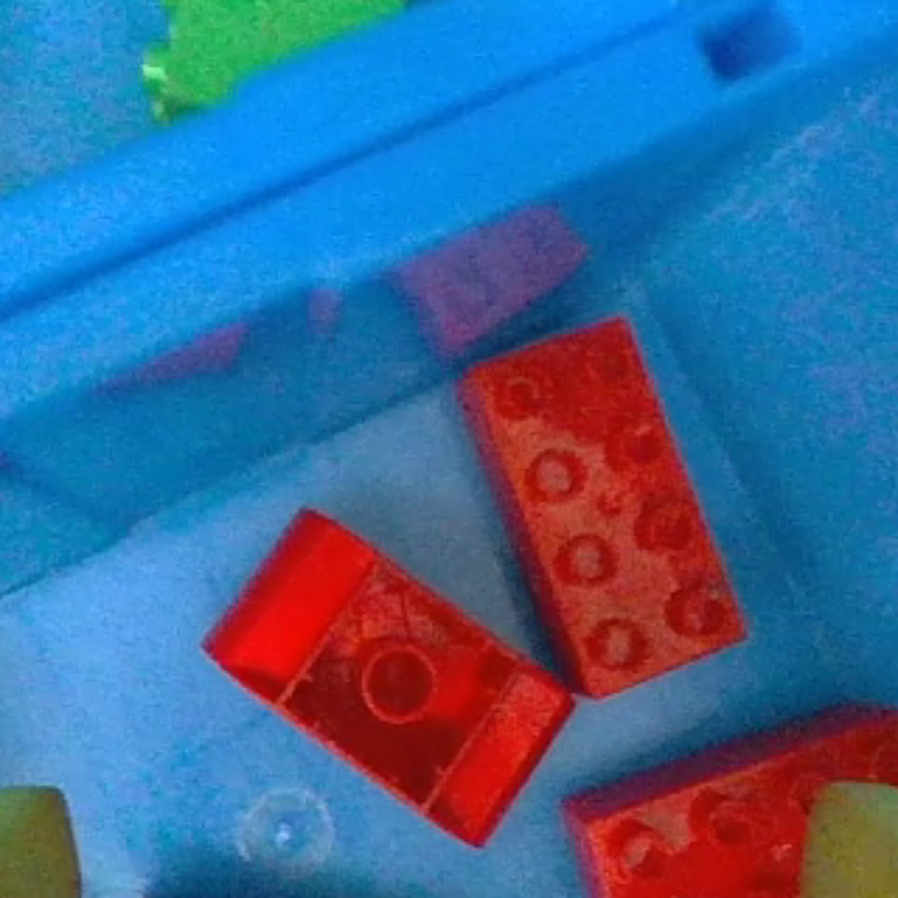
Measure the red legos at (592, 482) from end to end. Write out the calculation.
Actual size ≈ 6.3 cm
Endpoints: (537, 344), (668, 670)
Size in pixels = √((668 − 537)² + (670 − 344)²) = 351 px
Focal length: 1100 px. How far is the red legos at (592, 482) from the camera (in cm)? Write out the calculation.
Depth = focal length × actual size / size in pixels = 1100 × 6.3 / 351 = 19.7 cm
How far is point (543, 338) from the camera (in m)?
0.22
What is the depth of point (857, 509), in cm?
18.6
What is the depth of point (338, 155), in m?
0.11
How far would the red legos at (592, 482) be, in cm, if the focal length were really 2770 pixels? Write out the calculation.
Depth = focal length × actual size / size in pixels = 2770 × 6.3 / 351 = 49.7 cm
